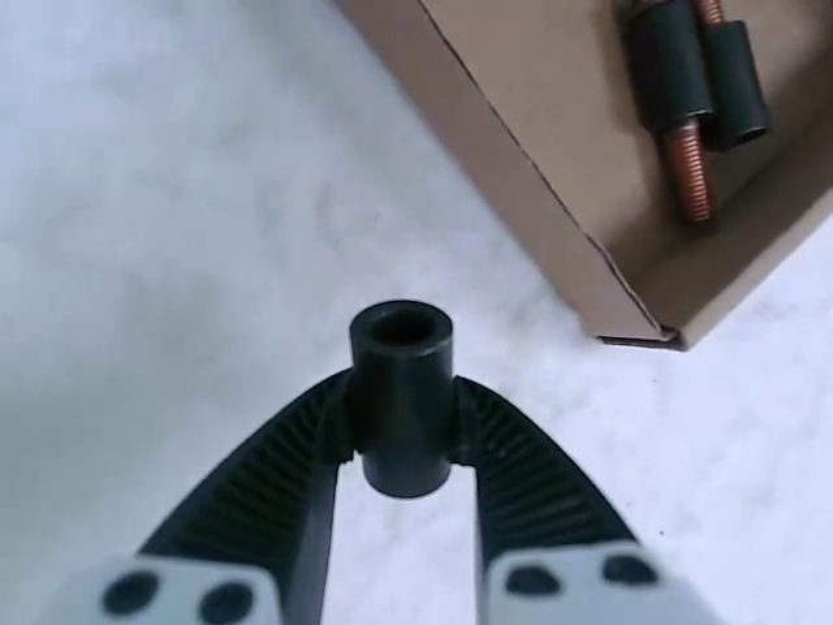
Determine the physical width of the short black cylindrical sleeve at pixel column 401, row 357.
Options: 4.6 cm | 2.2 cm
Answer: 2.2 cm
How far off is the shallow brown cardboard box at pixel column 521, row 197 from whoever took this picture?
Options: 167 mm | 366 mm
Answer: 167 mm
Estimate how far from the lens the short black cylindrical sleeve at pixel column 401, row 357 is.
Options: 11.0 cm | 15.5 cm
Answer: 11.0 cm
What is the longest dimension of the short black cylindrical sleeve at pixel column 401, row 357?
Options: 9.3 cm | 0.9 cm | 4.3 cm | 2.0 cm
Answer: 4.3 cm
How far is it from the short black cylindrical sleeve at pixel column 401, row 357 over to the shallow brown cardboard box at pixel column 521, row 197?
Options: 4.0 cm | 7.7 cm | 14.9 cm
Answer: 7.7 cm
